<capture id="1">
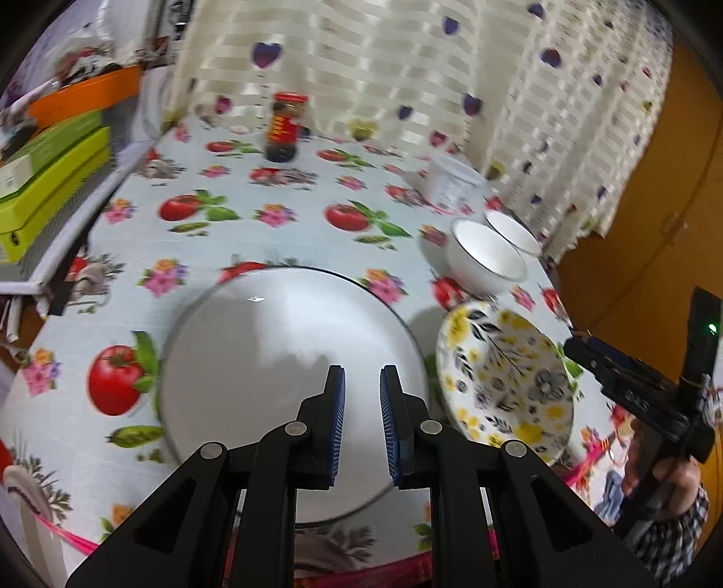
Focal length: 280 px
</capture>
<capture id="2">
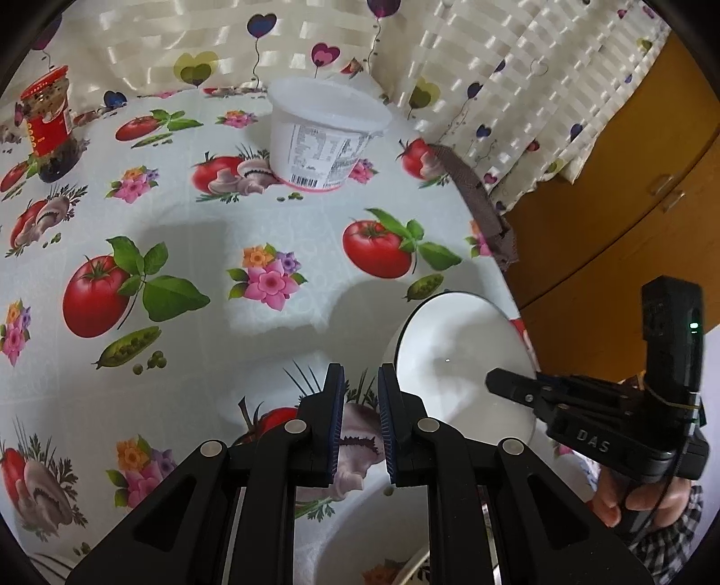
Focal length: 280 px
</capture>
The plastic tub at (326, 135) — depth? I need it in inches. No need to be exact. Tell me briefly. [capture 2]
That's 8 inches.
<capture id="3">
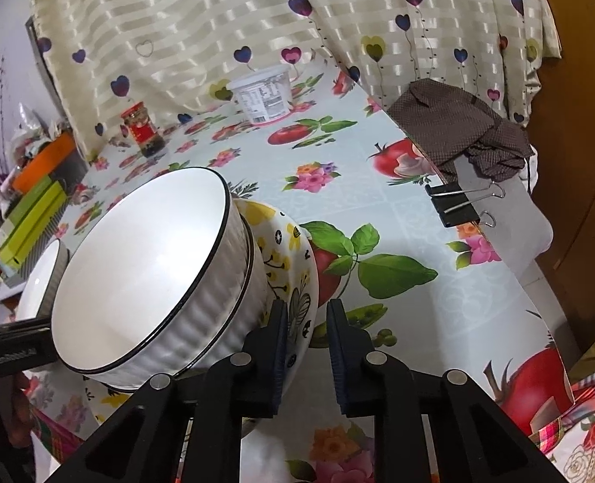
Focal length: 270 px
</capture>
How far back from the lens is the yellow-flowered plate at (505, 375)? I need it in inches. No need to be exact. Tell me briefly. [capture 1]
Somewhere near 11 inches.
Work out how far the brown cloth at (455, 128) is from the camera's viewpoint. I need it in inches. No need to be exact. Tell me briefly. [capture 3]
Looks like 19 inches.
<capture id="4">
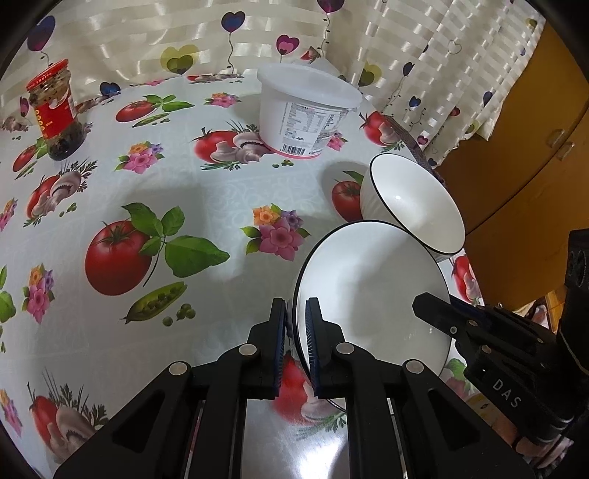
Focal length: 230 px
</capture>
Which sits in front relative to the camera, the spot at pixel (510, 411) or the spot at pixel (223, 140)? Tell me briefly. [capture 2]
The spot at pixel (510, 411), I think.
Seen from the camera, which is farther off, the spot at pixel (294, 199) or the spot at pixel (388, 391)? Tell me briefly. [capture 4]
The farther one is the spot at pixel (294, 199).
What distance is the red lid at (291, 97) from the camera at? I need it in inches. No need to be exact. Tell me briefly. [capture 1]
The depth is 15 inches.
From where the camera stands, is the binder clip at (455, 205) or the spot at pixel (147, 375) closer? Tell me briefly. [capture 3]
The spot at pixel (147, 375).
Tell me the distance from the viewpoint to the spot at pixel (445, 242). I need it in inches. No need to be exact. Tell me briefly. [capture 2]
It's roughly 11 inches from the lens.
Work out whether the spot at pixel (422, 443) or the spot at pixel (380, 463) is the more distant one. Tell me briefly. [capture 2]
The spot at pixel (380, 463), I'd say.
